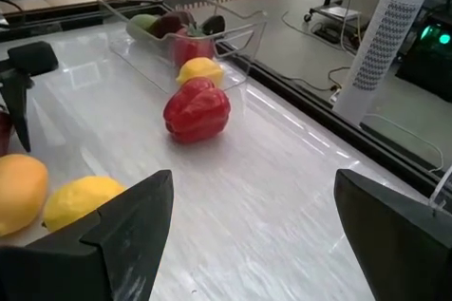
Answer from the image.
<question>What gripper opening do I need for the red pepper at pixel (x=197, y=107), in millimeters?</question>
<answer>Around 80 millimeters across.</answer>
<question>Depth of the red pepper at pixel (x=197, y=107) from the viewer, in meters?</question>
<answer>Looks like 0.353 meters.</answer>
